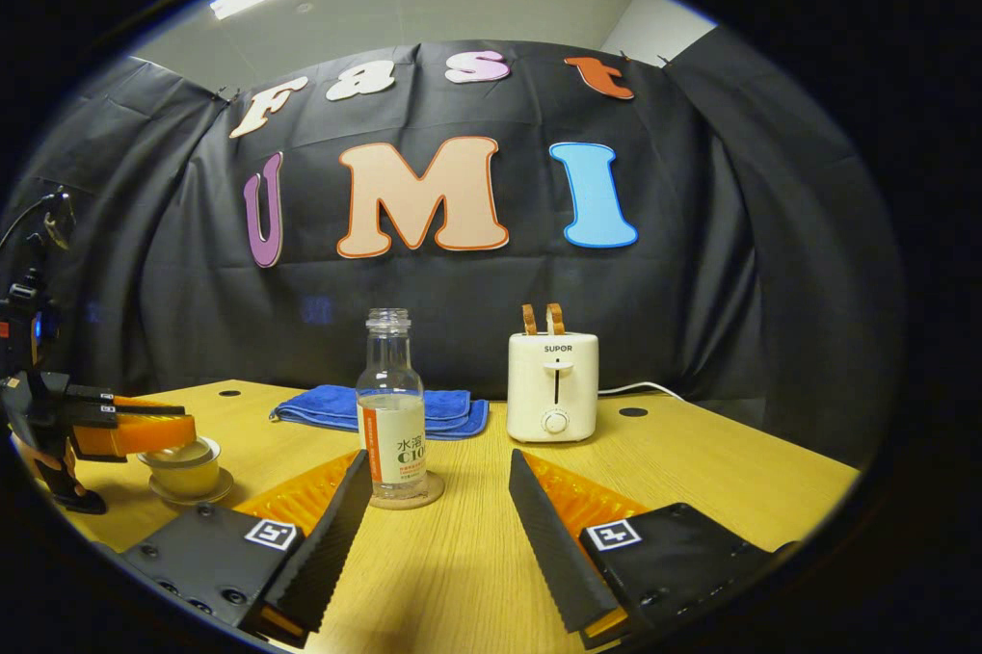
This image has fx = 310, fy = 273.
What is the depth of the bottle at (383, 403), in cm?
26.4
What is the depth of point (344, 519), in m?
0.089
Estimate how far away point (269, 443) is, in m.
0.352
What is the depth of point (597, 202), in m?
0.569
